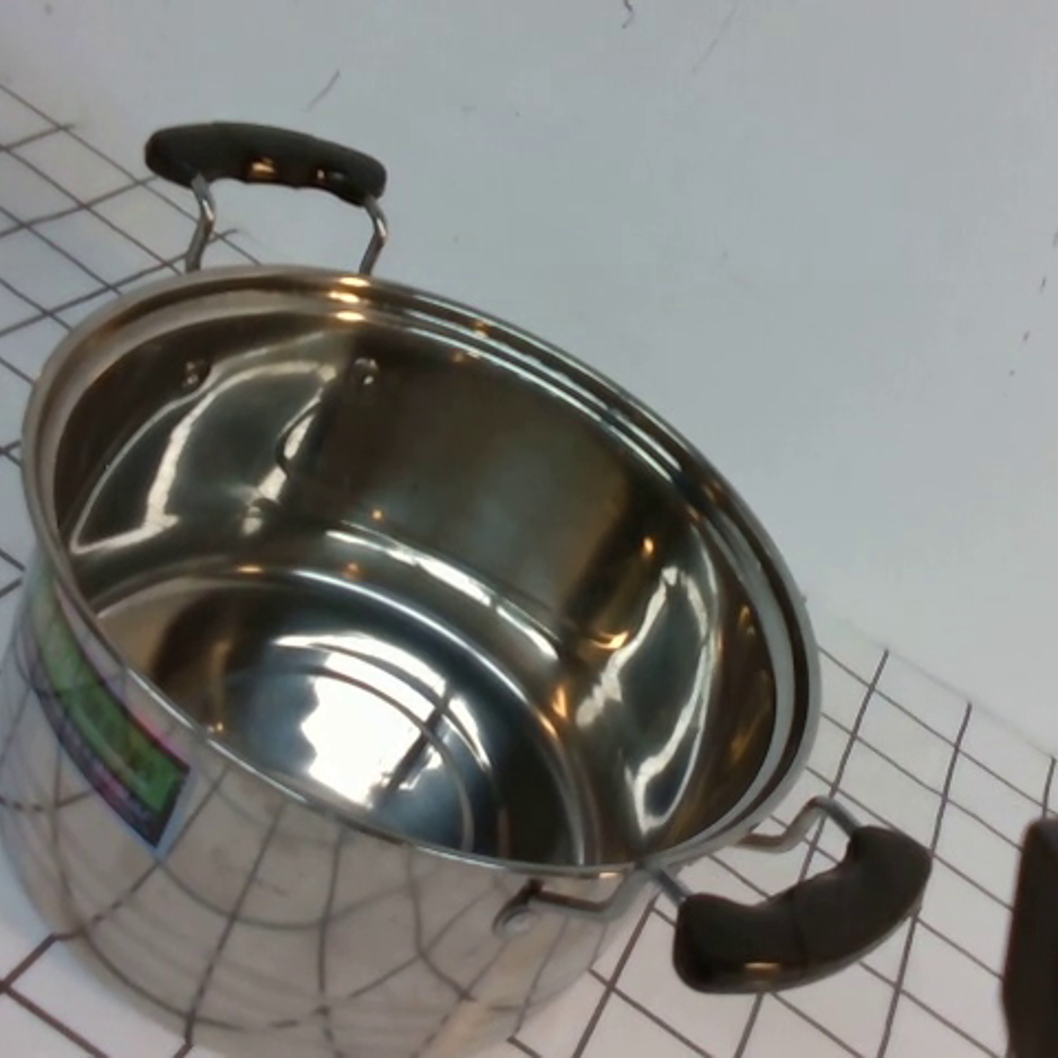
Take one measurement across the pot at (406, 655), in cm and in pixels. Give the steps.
Actual size ≈ 24.2 cm
Edges: (119, 981), (640, 404)
Apparent size = sqrt((640 - 119)^2 + (981 - 404)^2) = 777 px
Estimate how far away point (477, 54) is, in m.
0.597
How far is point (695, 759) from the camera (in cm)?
43.8
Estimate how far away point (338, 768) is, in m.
0.456
